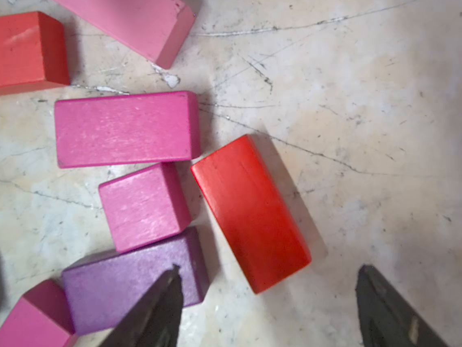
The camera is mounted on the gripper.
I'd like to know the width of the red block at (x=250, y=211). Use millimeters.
30 millimeters

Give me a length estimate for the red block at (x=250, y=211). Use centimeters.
6.0 centimeters

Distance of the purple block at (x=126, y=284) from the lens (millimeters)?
122 millimeters

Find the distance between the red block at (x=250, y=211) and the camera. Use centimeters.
12.0 centimeters

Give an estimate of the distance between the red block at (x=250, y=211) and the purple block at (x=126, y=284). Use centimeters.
6.4 centimeters

